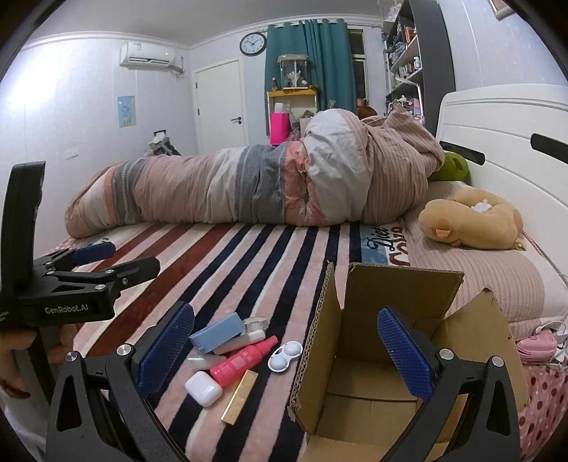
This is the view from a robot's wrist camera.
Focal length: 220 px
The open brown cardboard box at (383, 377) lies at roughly 0.25 m from the camera.
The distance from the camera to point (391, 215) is 0.63 m.
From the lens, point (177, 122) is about 2.66 m away.
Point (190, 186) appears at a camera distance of 0.65 m.
